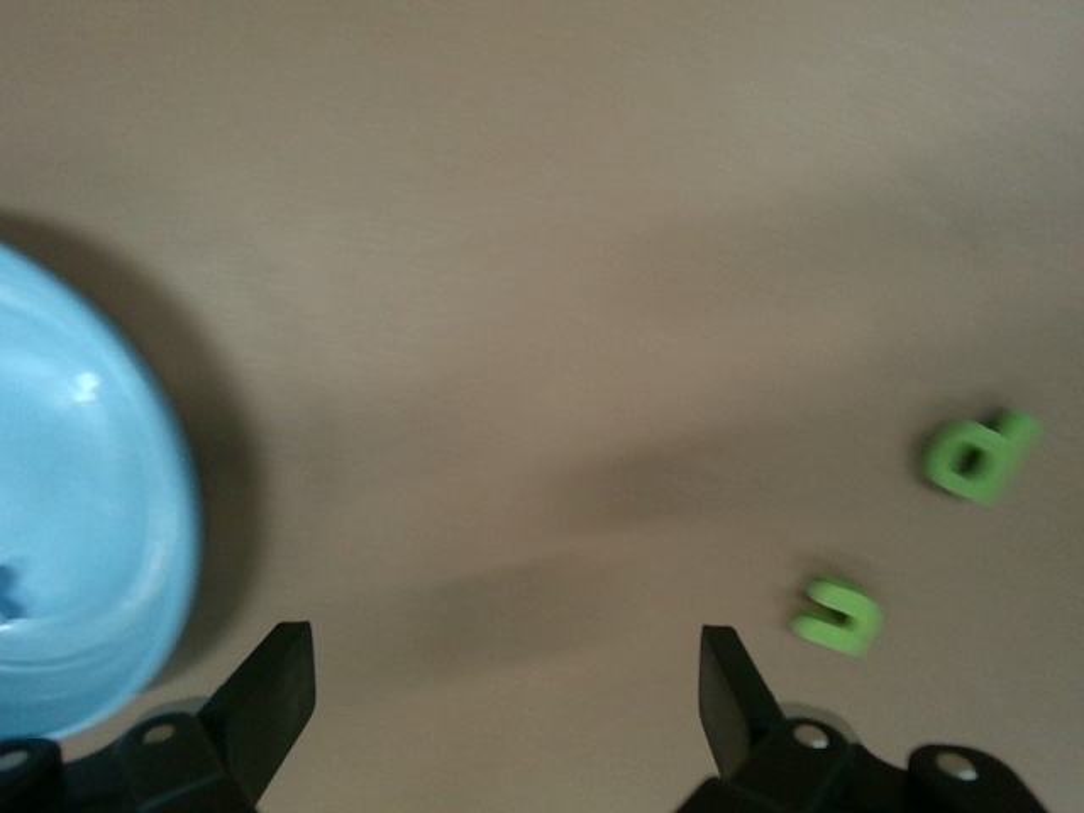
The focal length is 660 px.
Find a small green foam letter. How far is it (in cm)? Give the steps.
Location: (973, 458)
Edges: (946, 425), (1013, 470)
Span in pixels = √((1013 - 946)² + (470 - 425)²) = 81 px
Actual span ≈ 2.6 cm
Distance from the camera = focal length × actual span / span in pixels = 660 × 2.6 / 81 = 21.2 cm
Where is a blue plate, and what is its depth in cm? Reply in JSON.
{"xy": [99, 495], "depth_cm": 24.3}
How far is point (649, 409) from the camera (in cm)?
22.7
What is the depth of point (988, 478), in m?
0.216
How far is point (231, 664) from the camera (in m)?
0.264
